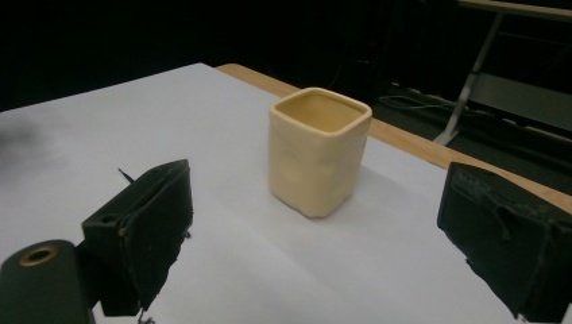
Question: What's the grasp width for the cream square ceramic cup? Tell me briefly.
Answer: Just about 0.098m.

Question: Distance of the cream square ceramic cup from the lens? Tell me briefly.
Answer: Close to 0.258m.

